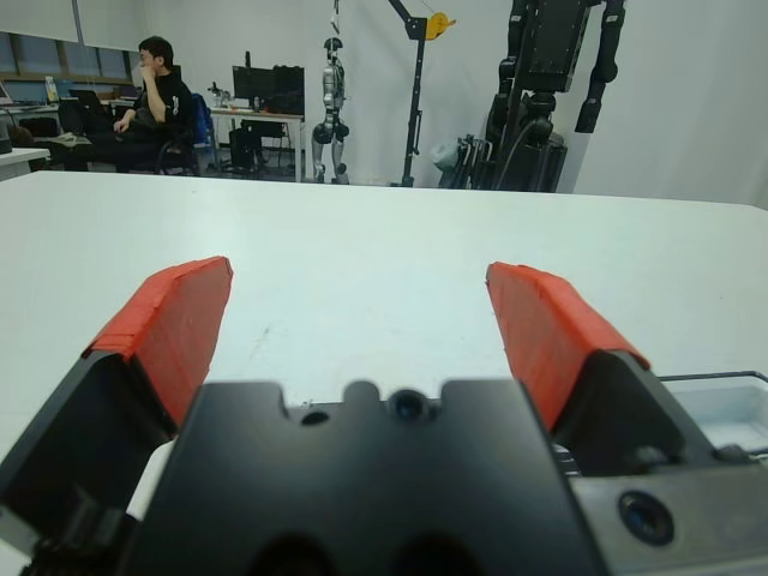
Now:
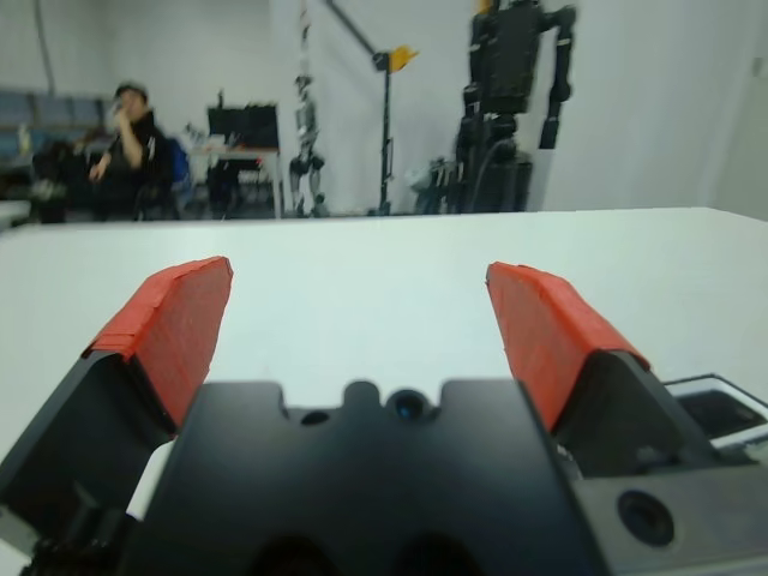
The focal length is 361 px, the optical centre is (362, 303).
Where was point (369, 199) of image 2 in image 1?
[391, 173]
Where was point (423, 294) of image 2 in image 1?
[439, 271]
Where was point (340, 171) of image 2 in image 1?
[364, 141]
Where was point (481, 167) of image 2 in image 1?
[512, 147]
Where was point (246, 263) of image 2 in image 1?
[260, 229]
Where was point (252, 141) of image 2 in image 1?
[277, 105]
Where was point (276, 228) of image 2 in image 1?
[295, 195]
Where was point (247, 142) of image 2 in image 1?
[272, 106]
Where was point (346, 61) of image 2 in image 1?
[379, 26]
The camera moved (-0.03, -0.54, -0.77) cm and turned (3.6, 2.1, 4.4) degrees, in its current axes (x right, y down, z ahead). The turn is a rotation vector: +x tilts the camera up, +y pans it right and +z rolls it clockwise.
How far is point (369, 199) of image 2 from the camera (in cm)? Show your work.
Match in image 1: (391, 173)
Lens distortion: small
With the camera's turn undone = (391, 173) rotated by (-3.6, -2.1, -4.4) degrees = (368, 197)
Disparity in y = 197 - 199 = -2 px, too small to triangulate
Depth by eye ≈ 321.7 cm
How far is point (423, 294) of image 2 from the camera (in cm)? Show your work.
Match in image 1: (439, 271)
Lens distortion: small
With the camera's turn undone = (439, 271) rotated by (-3.6, -2.1, -4.4) degrees = (423, 289)
Disparity in y = 289 - 294 = -5 px, too small to triangulate
Depth by eye ≈ 36.8 cm
